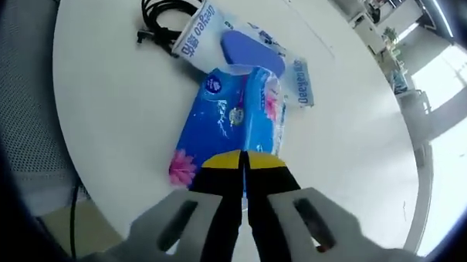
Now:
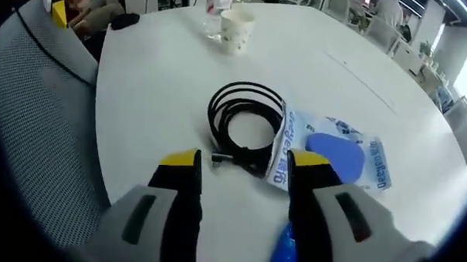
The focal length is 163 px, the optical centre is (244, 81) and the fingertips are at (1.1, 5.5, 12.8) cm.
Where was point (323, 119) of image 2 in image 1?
[245, 24]
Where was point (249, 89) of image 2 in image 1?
out of view
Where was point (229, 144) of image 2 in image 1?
[154, 26]
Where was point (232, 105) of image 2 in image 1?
[165, 3]
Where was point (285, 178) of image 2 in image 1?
[193, 52]
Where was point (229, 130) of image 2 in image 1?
[157, 18]
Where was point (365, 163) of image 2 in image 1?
[285, 74]
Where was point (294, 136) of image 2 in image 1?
[209, 24]
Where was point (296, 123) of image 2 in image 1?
[215, 17]
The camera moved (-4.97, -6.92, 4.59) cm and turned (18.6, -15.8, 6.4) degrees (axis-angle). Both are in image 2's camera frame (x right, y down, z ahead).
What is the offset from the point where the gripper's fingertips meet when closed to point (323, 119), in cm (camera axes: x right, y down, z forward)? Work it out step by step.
Match in image 1: (245, 24)
Lens distortion: too large to triangulate
Estimated depth: about 21.7 cm
Right of the camera: about 11.8 cm
Down from the camera: about 5.7 cm
Offset = (right, down, depth) - fingertips = (11.8, 5.7, 21.7) - (1.1, 5.5, 12.8) = (10.7, 0.2, 8.9) cm
Between the fingers? no
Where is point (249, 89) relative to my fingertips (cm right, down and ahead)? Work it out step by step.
Match in image 1: out of view, so can't triangulate
Estimated depth: about 23.5 cm
Right of the camera = (x - centre x) * depth / focal length = (249 - 244) * 23.5 / 163 = 0.7 cm
Down from the camera = (y - centre y) * depth / focal length = (89 - 81) * 23.5 / 163 = 1.2 cm
Offset = (right, down, depth) - fingertips = (0.7, 1.2, 23.5) - (1.1, 5.5, 12.8) = (-0.4, -4.3, 10.7) cm
Between the fingers? no
